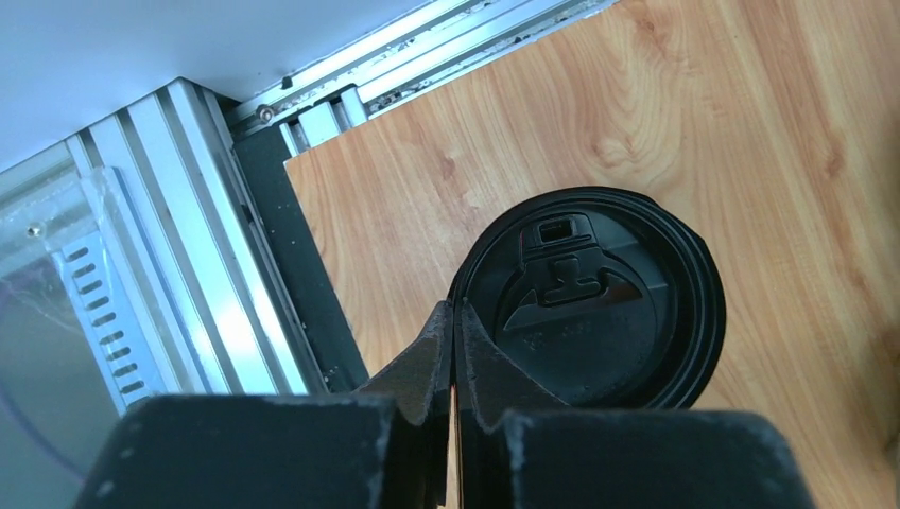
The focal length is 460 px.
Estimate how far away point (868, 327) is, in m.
0.22
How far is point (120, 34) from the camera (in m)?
0.21
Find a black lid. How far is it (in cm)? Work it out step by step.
Position in the image: (589, 283)
Edges: (502, 216), (707, 380)
Size in pixels = sqrt((707 - 502)^2 + (380 - 216)^2) = 263 px
Actual size ≈ 8.6 cm
Depth = focal length * actual size / size in pixels = 460 * 8.6 / 263 = 15.0 cm
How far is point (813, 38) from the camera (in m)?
0.21
